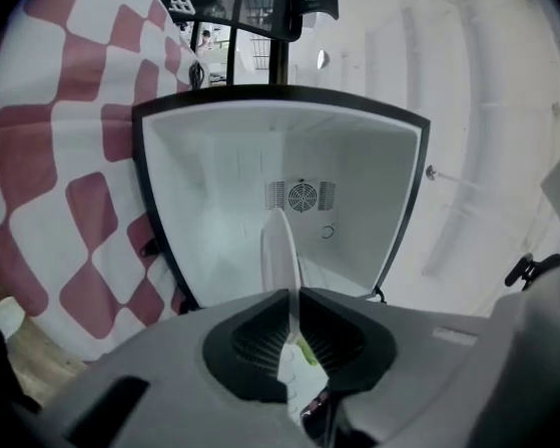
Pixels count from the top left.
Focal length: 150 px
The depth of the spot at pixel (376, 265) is twenty-nine centimetres.
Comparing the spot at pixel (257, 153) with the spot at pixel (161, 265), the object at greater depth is the spot at pixel (257, 153).
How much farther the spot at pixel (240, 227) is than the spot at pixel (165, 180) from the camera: twenty-three centimetres.
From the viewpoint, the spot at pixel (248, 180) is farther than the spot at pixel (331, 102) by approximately twenty-three centimetres.
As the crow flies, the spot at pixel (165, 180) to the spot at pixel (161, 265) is sixteen centimetres.
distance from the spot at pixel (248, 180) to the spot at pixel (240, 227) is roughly fourteen centimetres
